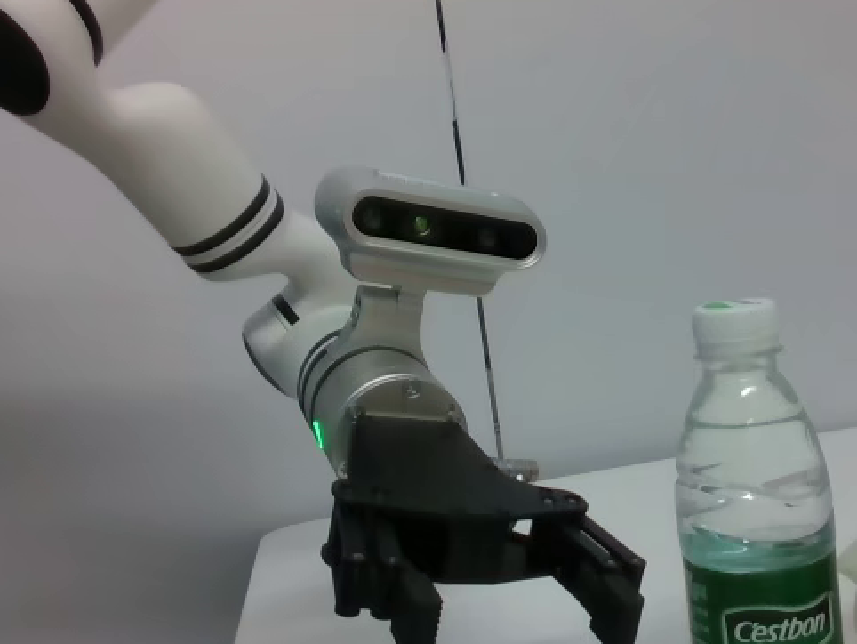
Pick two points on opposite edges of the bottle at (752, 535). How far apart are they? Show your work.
True size ≈ 5.8 cm
Edge pixels: (680, 542), (834, 528)
Size in the image = √((834 - 680)² + (542 - 528)²) = 155 px
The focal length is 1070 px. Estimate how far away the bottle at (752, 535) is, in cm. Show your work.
Distance from the camera = focal length · true size / size in the image = 1070 · 5.8 / 155 = 40.0 cm
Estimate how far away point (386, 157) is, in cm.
83.2
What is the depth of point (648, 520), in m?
0.731
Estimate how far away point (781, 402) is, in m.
0.403
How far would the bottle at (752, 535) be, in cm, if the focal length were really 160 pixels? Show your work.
Distance from the camera = focal length · true size / size in the image = 160 · 5.8 / 155 = 6.0 cm
